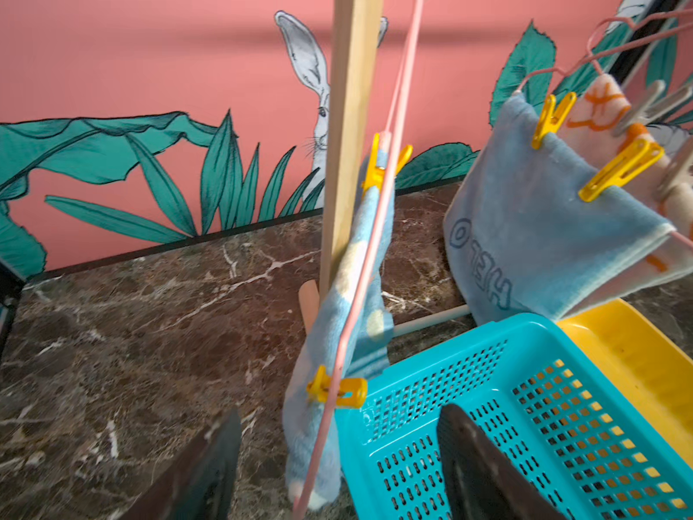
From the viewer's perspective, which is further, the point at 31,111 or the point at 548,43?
the point at 548,43

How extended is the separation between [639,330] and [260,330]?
19.46 inches

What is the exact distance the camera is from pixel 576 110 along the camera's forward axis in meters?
0.379

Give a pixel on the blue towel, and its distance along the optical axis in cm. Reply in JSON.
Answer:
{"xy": [546, 226], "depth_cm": 30.9}

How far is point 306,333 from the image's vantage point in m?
0.404

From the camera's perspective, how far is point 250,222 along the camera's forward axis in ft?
1.788

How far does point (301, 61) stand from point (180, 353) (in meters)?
0.404

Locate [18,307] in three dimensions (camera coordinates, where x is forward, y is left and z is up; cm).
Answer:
(39.0, 46.1, -6.2)

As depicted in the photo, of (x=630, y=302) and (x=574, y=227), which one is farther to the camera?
(x=630, y=302)

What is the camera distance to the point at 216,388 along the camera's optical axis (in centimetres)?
35.1

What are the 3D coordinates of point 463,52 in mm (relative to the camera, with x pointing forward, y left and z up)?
(498, -199, 334)

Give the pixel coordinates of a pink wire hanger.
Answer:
(406, 59)

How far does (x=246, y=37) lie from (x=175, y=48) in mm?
85

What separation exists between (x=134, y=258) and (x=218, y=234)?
0.133m

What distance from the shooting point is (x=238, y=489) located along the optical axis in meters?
0.297

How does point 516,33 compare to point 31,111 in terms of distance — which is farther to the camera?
point 516,33

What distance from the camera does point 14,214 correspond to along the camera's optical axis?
374 mm

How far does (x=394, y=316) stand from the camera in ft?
1.414

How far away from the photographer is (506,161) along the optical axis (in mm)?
368
